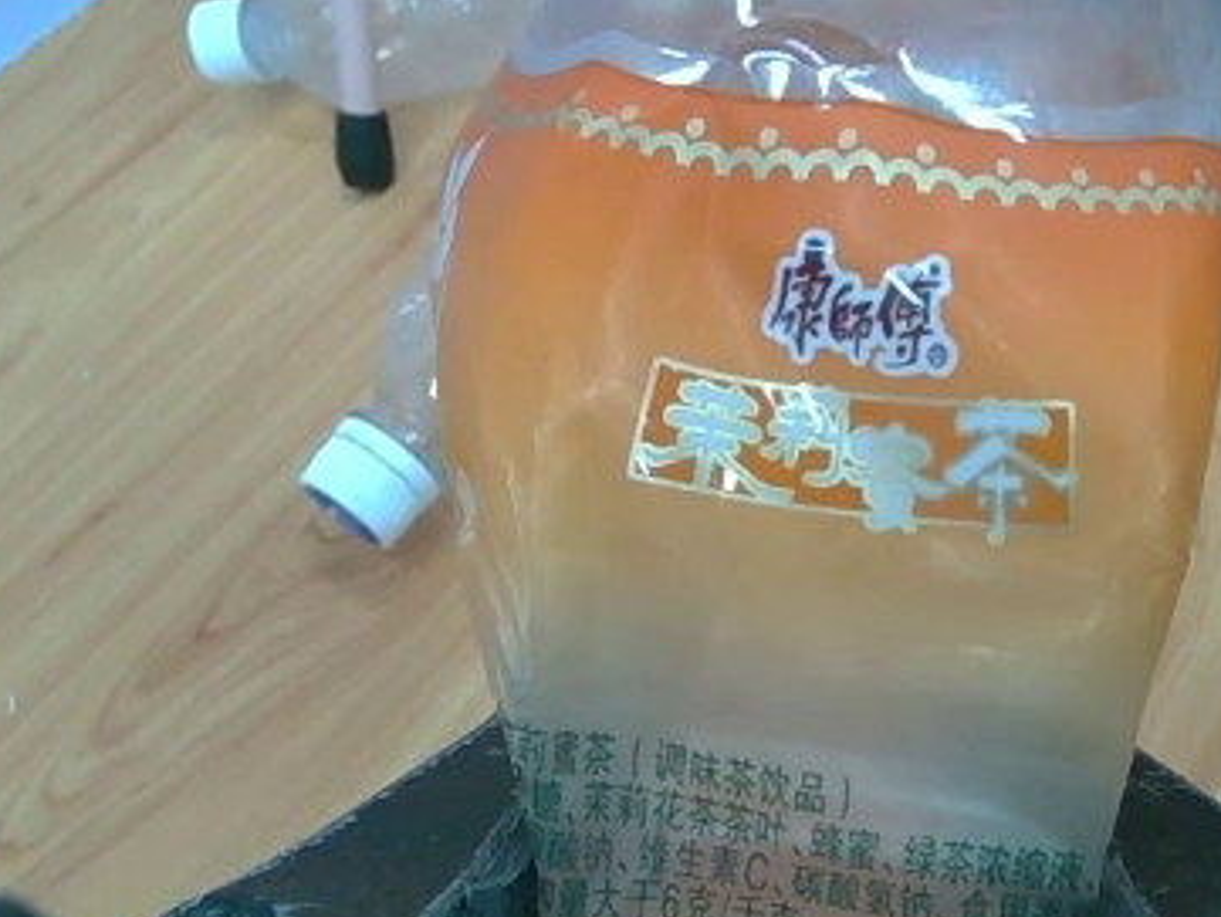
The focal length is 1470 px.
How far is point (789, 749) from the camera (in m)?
0.076
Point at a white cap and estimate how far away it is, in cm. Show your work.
Position in the image: (366, 478)
Edge pixels: (322, 443), (417, 514)
Span in the image = √((417 - 322)² + (514 - 443)²) = 119 px
Actual span ≈ 3.0 cm
Distance = focal length × actual span / span in the image = 1470 × 3.0 / 119 = 37.1 cm
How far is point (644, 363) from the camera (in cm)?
7.7
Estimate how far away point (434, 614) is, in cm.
38.7
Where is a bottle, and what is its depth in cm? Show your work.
Position in the image: (847, 214)
Edge pixels: (443, 410), (1200, 491)
Span in the image = √((1200 - 443)² + (491 - 410)²) = 761 px
Actual span ≈ 4.1 cm
Distance = focal length × actual span / span in the image = 1470 × 4.1 / 761 = 7.9 cm
